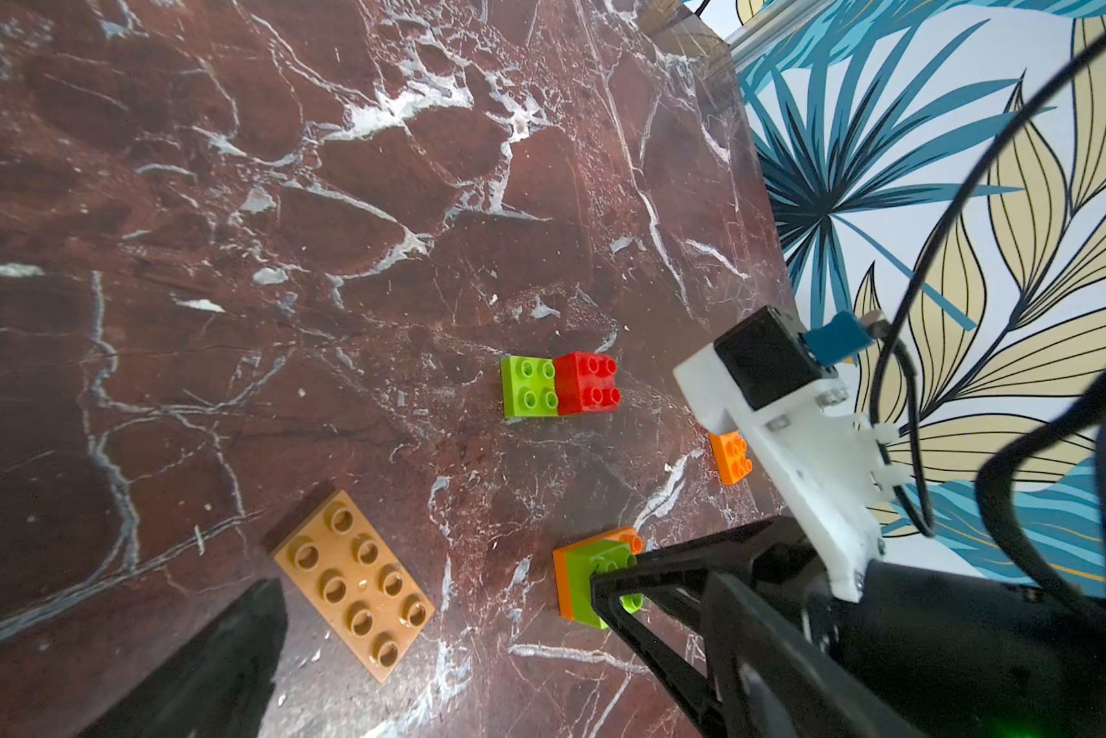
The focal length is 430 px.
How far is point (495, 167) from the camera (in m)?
0.279
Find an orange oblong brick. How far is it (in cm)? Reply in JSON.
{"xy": [732, 460], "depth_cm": 36.1}
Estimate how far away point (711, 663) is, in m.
0.092
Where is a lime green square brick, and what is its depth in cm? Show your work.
Position in the image: (530, 398)
Edge pixels: (528, 357), (531, 416)
Span in the image = √((531 − 528)² + (416 − 357)²) = 59 px
Real span ≈ 3.1 cm
Distance from the camera = focal length × real span / span in the image = 430 × 3.1 / 59 = 22.6 cm
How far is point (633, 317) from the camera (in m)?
0.335
